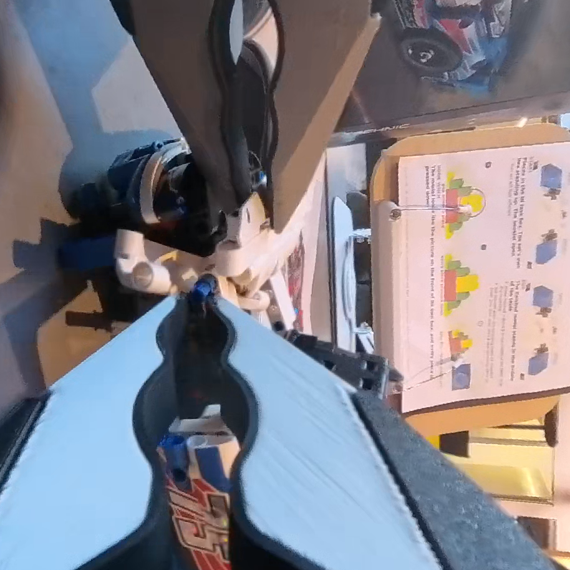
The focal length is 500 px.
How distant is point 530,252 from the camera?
24.84 inches

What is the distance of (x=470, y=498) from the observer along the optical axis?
0.256 ft

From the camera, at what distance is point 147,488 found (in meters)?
0.070

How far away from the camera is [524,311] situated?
25.12 inches

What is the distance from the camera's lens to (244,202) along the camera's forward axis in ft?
0.525

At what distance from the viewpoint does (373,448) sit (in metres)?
0.085
